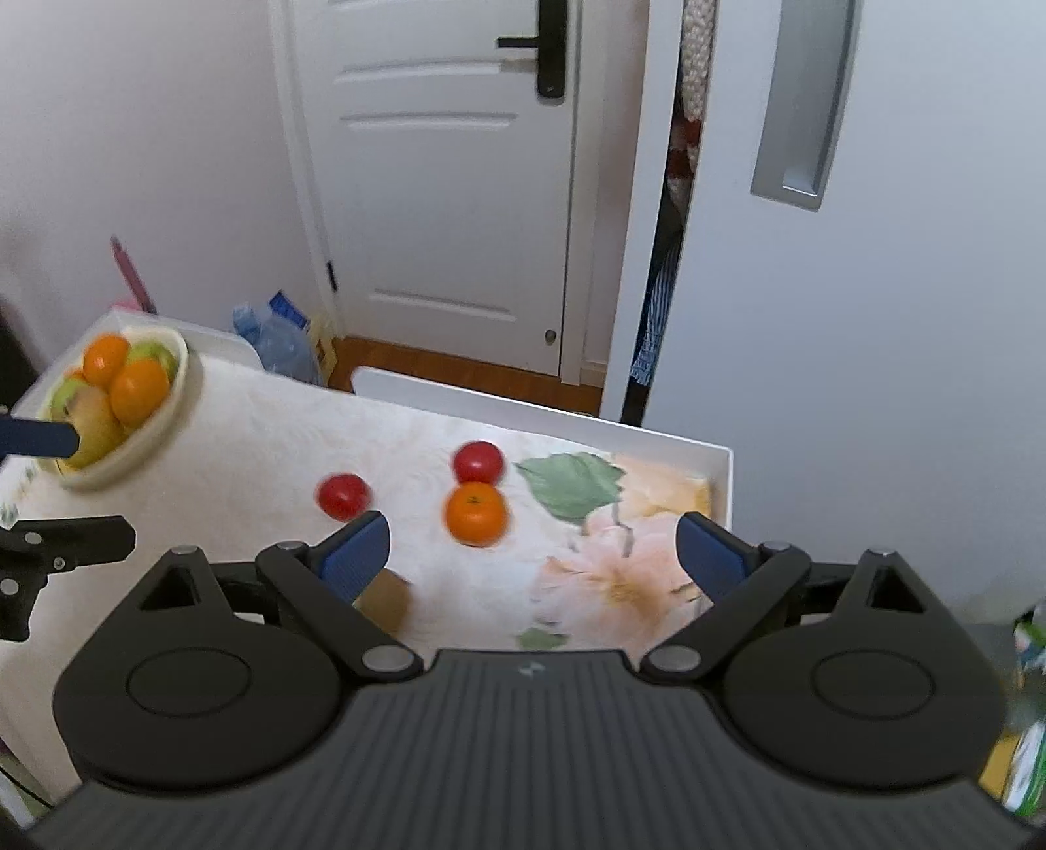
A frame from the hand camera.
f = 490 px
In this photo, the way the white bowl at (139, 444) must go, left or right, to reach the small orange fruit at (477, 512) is right.
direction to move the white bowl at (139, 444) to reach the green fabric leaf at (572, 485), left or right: right
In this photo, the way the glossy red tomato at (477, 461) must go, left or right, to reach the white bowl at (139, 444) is left.
